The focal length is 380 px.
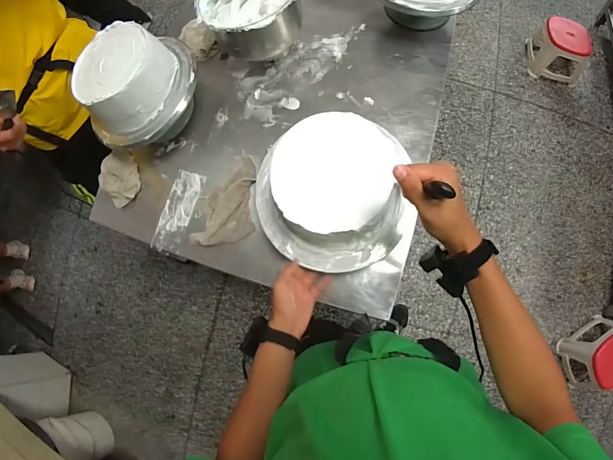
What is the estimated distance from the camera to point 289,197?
566mm

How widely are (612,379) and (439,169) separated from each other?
141.5 cm

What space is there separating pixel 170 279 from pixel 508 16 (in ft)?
6.870

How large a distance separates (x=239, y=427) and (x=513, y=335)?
367mm

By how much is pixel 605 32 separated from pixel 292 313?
212.5 cm

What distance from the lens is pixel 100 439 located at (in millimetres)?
1323

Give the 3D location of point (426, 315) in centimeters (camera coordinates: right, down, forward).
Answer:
(46.6, 34.0, 139.8)

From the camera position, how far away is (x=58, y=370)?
1517 millimetres

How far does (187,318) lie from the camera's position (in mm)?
1516

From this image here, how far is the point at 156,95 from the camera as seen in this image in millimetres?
697

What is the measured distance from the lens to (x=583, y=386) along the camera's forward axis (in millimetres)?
1157

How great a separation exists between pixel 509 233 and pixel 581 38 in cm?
100.4

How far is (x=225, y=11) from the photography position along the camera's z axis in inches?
26.35

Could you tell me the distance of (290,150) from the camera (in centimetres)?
56.9

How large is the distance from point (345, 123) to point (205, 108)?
0.446 metres

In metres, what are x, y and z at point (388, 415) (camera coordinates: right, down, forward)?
(0.079, 0.188, 0.341)

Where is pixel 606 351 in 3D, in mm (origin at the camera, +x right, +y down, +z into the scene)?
(1078, 469, 990)

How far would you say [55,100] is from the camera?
75.6cm
